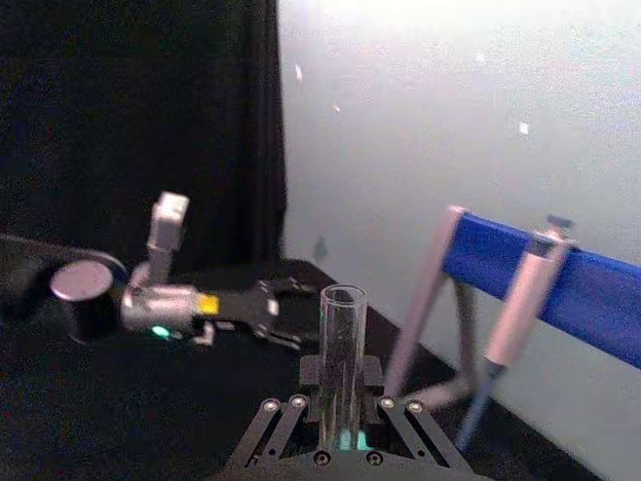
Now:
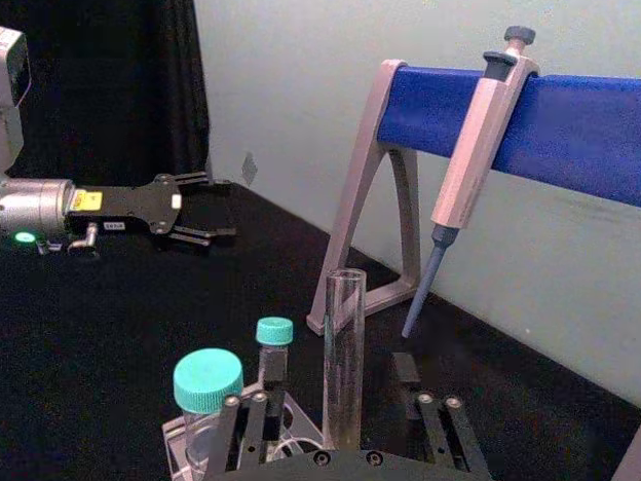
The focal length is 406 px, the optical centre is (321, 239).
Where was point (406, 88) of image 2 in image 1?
[468, 233]
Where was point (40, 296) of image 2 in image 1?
[153, 367]
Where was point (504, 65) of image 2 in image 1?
[546, 246]
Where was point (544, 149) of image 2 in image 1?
[581, 313]
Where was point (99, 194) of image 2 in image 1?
[215, 299]
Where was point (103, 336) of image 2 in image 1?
[204, 411]
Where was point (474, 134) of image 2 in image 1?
[522, 294]
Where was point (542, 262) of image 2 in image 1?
[591, 385]
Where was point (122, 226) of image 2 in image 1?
[232, 327]
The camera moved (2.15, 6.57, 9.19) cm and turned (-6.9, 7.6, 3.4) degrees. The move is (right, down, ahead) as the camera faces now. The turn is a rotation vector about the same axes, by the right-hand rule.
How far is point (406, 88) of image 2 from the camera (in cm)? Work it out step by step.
Same point in image 1: (468, 233)
Lens distortion: small
With the camera's turn undone = (468, 233) rotated by (6.9, -7.6, -3.4) degrees = (409, 178)
Disparity in y = 178 - 88 = 90 px
Pixels from centre = 178 - 239 = -61 px
Depth = (focal length × move down - pixels from centre × move ahead) / disparity = (406 × 6.57 - (-61) × 9.19) / 90 = (2667.42 - (-560.59)) / 90 = 3228.01 / 90 = 35.9 cm
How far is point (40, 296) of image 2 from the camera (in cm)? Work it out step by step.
Same point in image 1: (153, 367)
Lens distortion: small
With the camera's turn undone = (153, 367) rotated by (6.9, -7.6, -3.4) degrees = (100, 333)
Disparity in x = 100 - 40 = 60 px
Pixels from centre = 100 - 321 = -221 px
Depth = (focal length × move right - pixels from centre × move ahead) / disparity = (406 × 2.15 - (-221) × 9.19) / 60 = (872.9 - (-2030.99)) / 60 = 2903.89 / 60 = 48.4 cm
